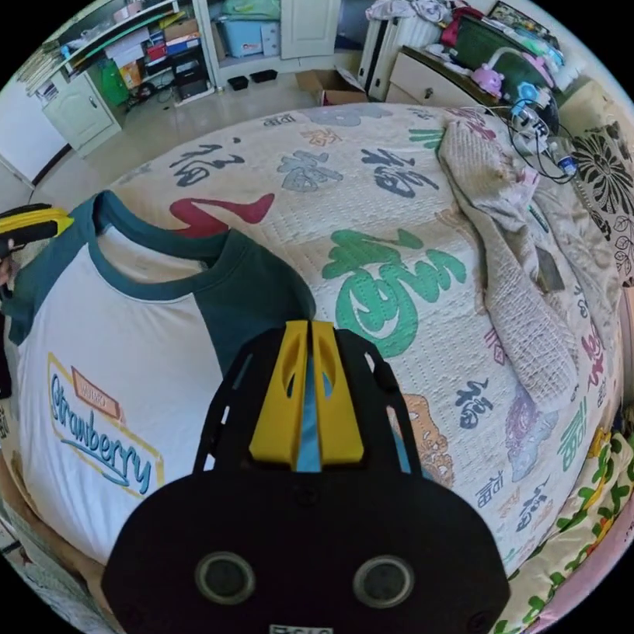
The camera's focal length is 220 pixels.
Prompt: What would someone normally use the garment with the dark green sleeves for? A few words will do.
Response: Wearing on the upper body

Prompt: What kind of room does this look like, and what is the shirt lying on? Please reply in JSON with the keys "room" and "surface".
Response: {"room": "bedroom", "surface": "bed with a patterned cover"}

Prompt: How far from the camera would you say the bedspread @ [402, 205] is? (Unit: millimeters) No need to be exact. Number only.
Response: 241

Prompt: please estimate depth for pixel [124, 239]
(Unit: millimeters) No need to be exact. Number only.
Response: 199

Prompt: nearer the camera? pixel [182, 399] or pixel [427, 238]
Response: pixel [182, 399]

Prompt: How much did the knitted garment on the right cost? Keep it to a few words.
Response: Can't tell from the photo

